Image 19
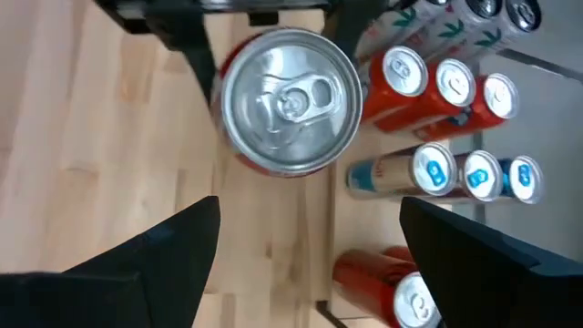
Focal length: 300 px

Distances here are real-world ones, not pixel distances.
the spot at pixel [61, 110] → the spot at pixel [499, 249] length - 43.9cm
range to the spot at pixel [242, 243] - 39.6cm
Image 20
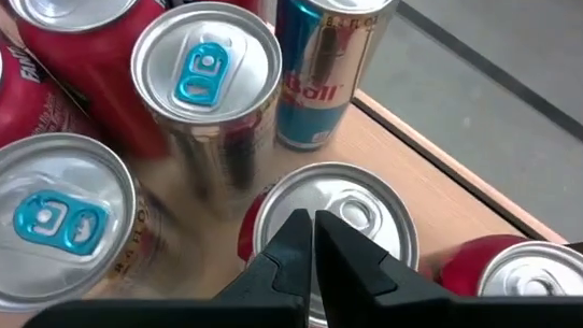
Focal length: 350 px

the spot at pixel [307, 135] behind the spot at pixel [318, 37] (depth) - 8.1cm
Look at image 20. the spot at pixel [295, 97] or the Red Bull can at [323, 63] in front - the Red Bull can at [323, 63]
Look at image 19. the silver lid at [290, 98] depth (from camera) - 12.0cm
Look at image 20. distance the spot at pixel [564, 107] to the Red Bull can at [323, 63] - 170.8cm
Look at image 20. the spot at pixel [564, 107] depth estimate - 144.5cm
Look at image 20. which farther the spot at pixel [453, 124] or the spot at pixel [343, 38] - the spot at pixel [453, 124]
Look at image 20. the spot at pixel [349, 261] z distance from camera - 7.1cm
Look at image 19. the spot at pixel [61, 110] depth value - 35.3cm
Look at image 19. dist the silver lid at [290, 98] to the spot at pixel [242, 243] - 31.3cm
